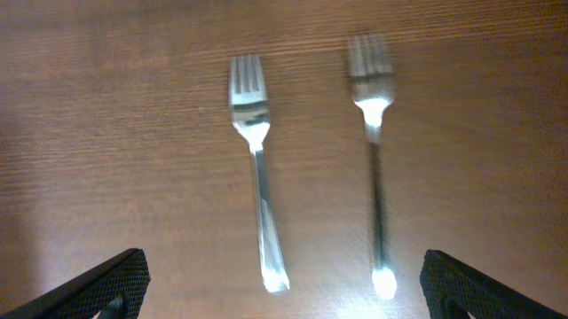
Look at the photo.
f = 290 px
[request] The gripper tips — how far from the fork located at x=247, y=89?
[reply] 5.8 inches
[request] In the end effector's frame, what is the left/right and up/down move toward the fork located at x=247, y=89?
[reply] left: 1.0 inches, then up: 1.1 inches
